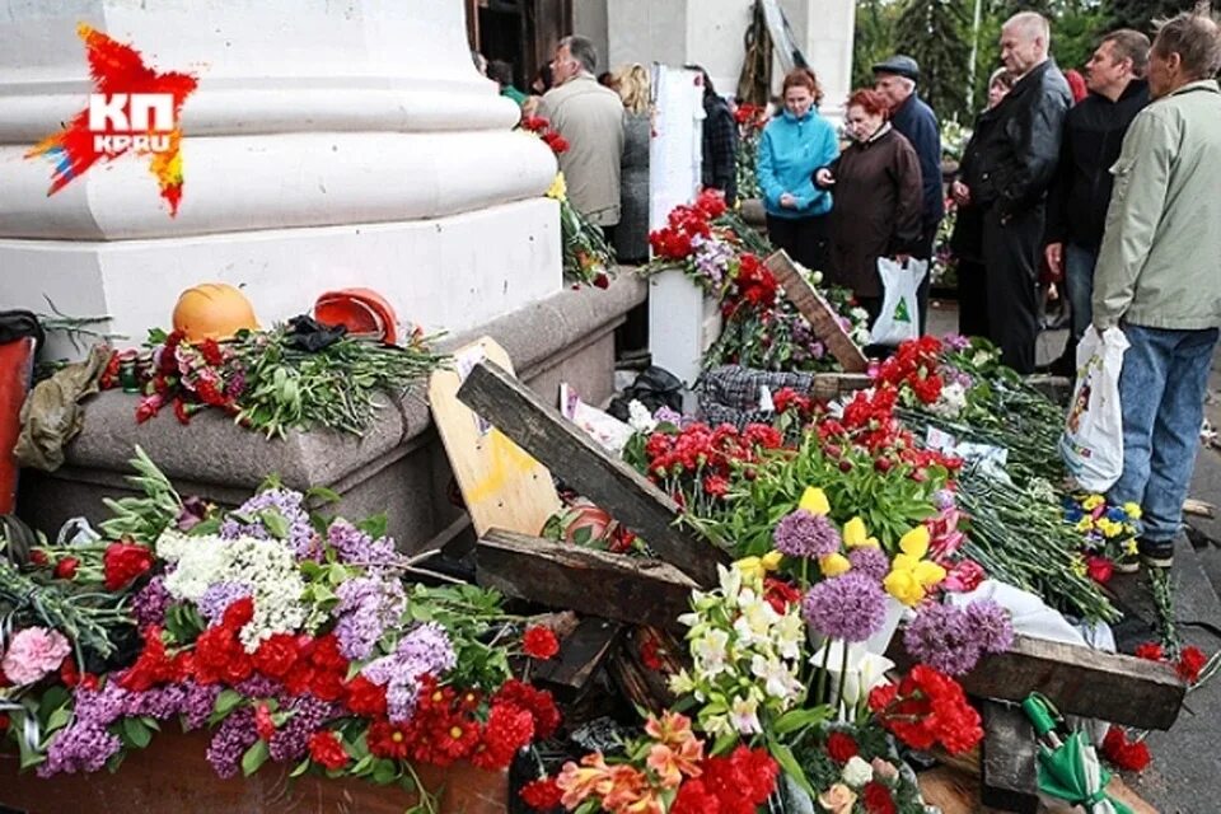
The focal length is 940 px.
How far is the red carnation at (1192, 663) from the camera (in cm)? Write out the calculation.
Endpoints: (1199, 648), (1182, 680)
True size ≈ 9.3 cm
Size in the image = √((1199 − 1182)² + (680 − 648)²) = 36 px
Depth = focal length × true size / size in the image = 940 × 9.3 / 36 = 242.8 cm
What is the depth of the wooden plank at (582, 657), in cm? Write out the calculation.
Endpoints: (598, 617), (554, 685)
True size ≈ 17.3 cm
Size in the image = √((598 − 554)² + (685 − 617)²) = 81 px
Depth = focal length × true size / size in the image = 940 × 17.3 / 81 = 200.8 cm
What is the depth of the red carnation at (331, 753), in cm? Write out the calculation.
Endpoints: (309, 754), (348, 754)
True size ≈ 7.3 cm
Size in the image = 348 − 309 = 39 px
Depth = focal length × true size / size in the image = 940 × 7.3 / 39 = 175.9 cm
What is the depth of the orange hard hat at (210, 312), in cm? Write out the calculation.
Endpoints: (172, 314), (256, 314)
True size ≈ 21.7 cm
Size in the image = 256 − 172 = 84 px
Depth = focal length × true size / size in the image = 940 × 21.7 / 84 = 242.8 cm
